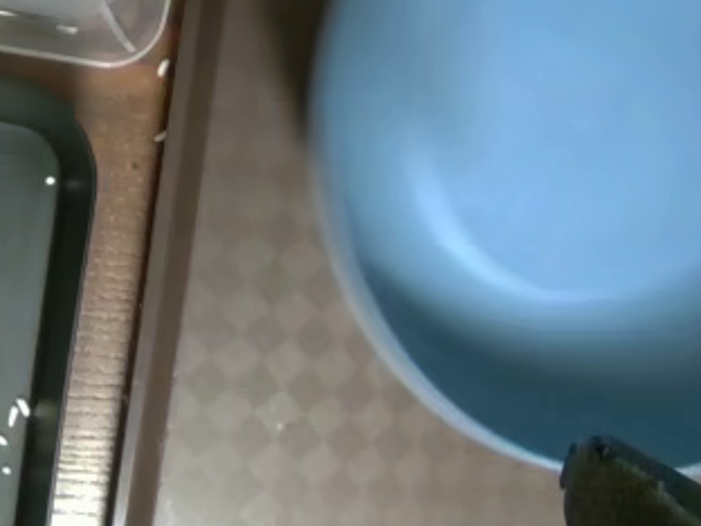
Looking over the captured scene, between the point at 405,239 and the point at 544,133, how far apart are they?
64mm

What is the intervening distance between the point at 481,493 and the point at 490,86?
0.15 meters

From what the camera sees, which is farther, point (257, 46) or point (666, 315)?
point (666, 315)

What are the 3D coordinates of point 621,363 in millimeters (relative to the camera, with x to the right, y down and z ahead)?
(89, 33, 257)

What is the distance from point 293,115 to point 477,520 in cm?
16.8

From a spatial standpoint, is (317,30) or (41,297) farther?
(317,30)

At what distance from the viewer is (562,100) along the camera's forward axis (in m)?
0.27

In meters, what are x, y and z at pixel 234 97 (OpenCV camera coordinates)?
(-0.038, -0.055, 0.236)

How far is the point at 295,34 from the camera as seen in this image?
0.24 meters

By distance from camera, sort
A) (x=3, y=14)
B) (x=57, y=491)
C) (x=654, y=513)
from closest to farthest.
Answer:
(x=654, y=513) → (x=3, y=14) → (x=57, y=491)

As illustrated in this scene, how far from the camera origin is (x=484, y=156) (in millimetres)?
253

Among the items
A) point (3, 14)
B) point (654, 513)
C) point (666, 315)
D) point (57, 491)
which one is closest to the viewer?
point (654, 513)

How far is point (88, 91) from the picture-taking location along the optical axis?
0.22 meters

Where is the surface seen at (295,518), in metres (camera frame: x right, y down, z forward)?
(-0.020, 0.090, 0.262)

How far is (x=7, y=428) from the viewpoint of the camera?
0.730 feet

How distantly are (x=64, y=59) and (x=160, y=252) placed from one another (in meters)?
0.07

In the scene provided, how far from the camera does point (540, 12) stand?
25.7 cm

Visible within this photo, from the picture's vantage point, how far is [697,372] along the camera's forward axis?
255mm

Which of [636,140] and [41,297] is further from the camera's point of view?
[636,140]

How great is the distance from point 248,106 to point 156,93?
3.1 centimetres

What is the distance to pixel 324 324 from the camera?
25.7 cm

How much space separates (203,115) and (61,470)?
124 millimetres

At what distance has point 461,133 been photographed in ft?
0.82
